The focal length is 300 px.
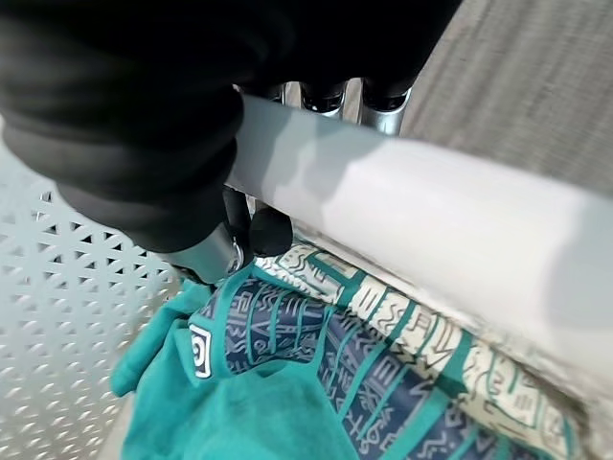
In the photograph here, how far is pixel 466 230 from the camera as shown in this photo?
6.3 cm

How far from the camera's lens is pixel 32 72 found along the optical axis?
0.042 m

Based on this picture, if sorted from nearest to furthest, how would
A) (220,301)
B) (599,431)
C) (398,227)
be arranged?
1. (398,227)
2. (599,431)
3. (220,301)

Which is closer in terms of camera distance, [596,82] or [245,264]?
[245,264]

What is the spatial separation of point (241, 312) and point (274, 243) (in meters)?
0.051

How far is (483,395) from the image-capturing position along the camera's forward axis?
110mm

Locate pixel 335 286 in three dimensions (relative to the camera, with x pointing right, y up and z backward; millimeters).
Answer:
(21, -20, -142)

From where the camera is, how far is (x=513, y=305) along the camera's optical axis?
6.1 centimetres

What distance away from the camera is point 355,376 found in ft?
0.425

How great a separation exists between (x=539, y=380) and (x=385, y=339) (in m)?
0.054

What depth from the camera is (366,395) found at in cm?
12.2

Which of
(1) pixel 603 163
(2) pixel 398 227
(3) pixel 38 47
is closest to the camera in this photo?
(3) pixel 38 47

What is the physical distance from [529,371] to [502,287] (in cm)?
7.4

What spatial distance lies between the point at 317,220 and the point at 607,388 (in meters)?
0.067

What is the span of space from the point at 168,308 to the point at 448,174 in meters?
0.166

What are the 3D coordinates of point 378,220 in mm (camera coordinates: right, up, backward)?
(21, 5, -72)

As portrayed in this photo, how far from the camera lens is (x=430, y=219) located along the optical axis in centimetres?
6.6

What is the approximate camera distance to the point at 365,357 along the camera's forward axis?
13.0 centimetres

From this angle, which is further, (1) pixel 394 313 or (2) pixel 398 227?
(1) pixel 394 313

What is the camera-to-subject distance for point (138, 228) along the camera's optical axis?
6.6 centimetres

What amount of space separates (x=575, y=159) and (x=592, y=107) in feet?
0.304

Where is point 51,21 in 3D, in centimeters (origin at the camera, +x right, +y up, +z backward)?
(-3.0, 2.7, -3.7)

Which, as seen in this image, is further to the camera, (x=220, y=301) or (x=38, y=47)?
(x=220, y=301)
